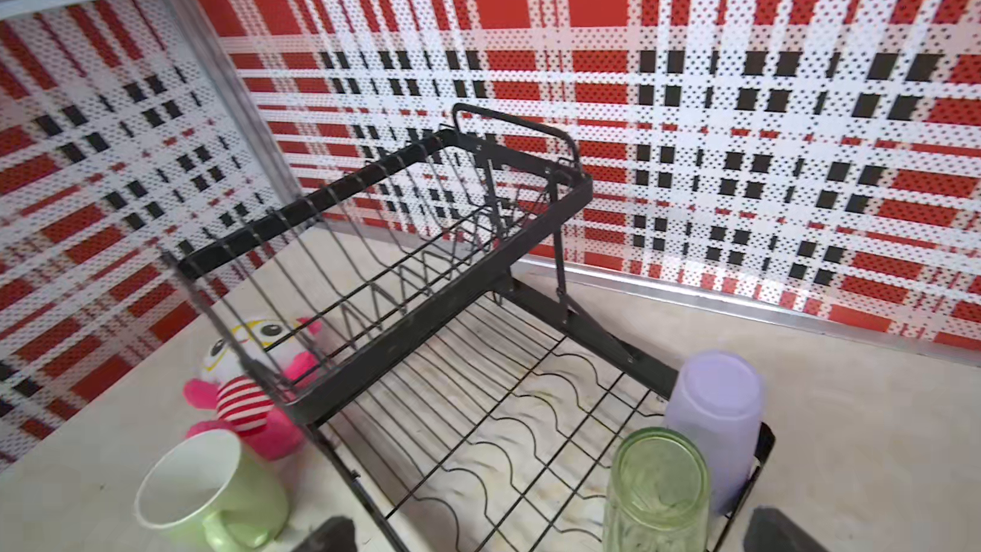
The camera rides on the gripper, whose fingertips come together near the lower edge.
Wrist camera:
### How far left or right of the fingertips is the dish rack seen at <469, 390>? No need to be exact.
left 10 centimeters

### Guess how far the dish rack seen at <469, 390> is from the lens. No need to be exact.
~50 centimeters

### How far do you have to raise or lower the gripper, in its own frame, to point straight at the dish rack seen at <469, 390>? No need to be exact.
down 21 centimeters

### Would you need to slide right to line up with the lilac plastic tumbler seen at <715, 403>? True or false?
true

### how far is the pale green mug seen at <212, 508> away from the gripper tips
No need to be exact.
~38 centimeters

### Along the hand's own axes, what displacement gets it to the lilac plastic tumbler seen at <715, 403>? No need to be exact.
right 12 centimeters / down 10 centimeters / forward 18 centimeters

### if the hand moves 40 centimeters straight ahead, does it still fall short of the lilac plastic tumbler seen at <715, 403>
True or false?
false

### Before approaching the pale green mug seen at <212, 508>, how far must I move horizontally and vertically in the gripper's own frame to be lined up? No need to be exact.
left 28 centimeters / down 19 centimeters

